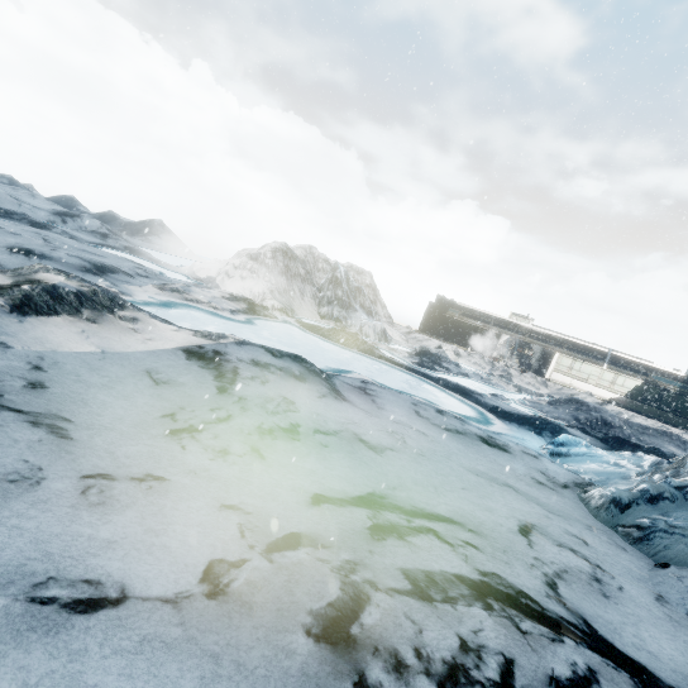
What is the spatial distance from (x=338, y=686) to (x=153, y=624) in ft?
5.33

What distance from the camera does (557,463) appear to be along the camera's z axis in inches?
520

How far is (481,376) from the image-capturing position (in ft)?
104

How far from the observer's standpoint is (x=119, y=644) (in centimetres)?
302

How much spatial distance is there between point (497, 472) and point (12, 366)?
36.8 ft

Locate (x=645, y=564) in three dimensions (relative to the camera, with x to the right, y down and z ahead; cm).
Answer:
(611, 450, 826)

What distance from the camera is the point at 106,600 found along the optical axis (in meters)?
3.31

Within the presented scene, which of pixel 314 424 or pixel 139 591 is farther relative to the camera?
pixel 314 424

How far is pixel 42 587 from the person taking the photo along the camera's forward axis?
3.20m

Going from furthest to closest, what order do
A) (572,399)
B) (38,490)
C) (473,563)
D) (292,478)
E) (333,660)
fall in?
(572,399) > (292,478) > (473,563) > (38,490) > (333,660)

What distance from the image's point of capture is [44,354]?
26.0 feet

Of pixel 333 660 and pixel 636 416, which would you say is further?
pixel 636 416

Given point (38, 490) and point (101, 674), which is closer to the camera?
point (101, 674)

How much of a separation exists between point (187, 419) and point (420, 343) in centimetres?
3452

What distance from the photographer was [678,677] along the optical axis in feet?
16.4

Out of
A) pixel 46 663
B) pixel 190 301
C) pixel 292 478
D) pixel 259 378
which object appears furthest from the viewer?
pixel 190 301

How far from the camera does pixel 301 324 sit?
1068 inches

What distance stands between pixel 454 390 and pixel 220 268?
69.3 ft

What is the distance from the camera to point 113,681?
2765mm

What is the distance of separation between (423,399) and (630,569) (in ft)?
34.5

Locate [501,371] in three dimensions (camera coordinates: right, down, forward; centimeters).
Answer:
(1463, 263, 3831)

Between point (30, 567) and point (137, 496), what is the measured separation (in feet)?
4.64

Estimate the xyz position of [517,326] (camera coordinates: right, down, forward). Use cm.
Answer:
(1860, -172, 4442)
